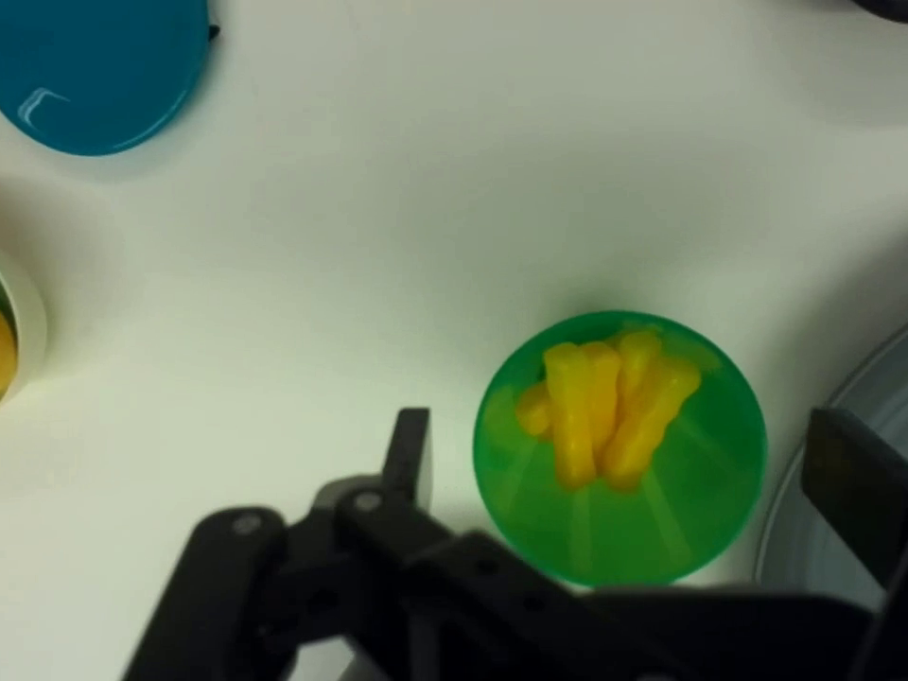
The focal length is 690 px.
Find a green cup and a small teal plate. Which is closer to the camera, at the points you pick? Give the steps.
Green cup: pixel (710, 481), depth ~ 19.9 cm
Small teal plate: pixel (95, 66), depth ~ 25.8 cm
Depths: 19.9 < 25.8
Closer to the camera: green cup
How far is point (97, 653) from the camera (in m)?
0.31
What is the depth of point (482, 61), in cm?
24.8
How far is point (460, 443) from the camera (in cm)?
27.1
